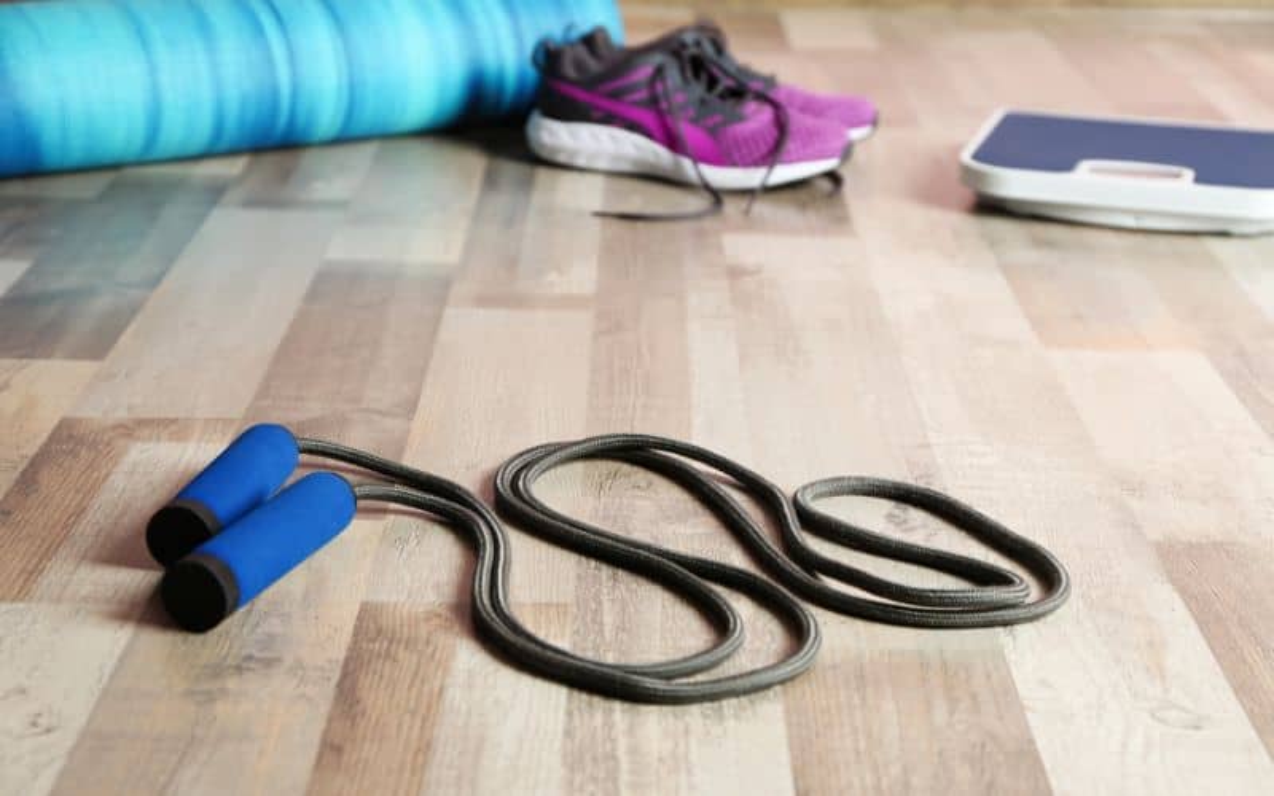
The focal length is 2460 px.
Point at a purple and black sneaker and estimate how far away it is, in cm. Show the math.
Position in the image: (674, 120)
Edge pixels: (540, 94), (846, 155)
Size in pixels = sqrt((846 - 540)^2 + (155 - 94)^2) = 312 px
Actual size ≈ 22.4 cm
Distance from the camera = focal length * actual size / size in pixels = 2460 * 22.4 / 312 = 176.6 cm
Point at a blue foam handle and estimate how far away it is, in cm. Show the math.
Position in the image: (257, 550)
Edge pixels: (169, 612), (349, 484)
Size in pixels = sqrt((349 - 169)^2 + (612 - 484)^2) = 221 px
Actual size ≈ 10.9 cm
Distance from the camera = focal length * actual size / size in pixels = 2460 * 10.9 / 221 = 121.3 cm
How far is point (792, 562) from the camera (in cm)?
127.9
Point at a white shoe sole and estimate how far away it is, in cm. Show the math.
Position in the image: (648, 156)
Edge pixels: (527, 137), (833, 169)
Size in pixels = sqrt((833 - 527)^2 + (169 - 137)^2) = 308 px
Actual size ≈ 22.3 cm
Distance from the camera = focal length * actual size / size in pixels = 2460 * 22.3 / 308 = 178.1 cm
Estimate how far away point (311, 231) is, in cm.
166.6
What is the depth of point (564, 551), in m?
1.291
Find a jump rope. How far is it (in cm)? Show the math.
Position in the image: (312, 508)
Edge pixels: (153, 521), (1064, 591)
Size in pixels = sqrt((1064 - 153)^2 + (591 - 521)^2) = 914 px
Actual size ≈ 46.6 cm
Distance from the camera = focal length * actual size / size in pixels = 2460 * 46.6 / 914 = 125.4 cm
